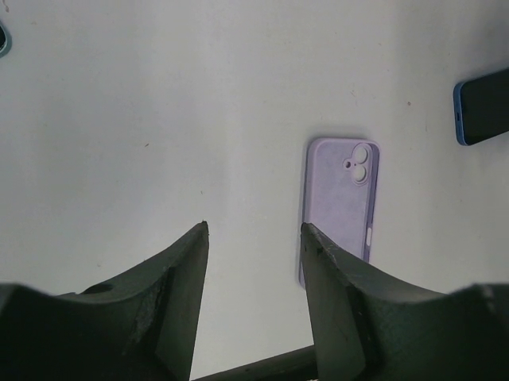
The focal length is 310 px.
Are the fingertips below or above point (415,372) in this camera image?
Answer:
above
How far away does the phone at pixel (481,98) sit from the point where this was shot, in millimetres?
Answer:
334
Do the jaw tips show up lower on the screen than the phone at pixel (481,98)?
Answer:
yes
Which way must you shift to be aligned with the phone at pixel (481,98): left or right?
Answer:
right
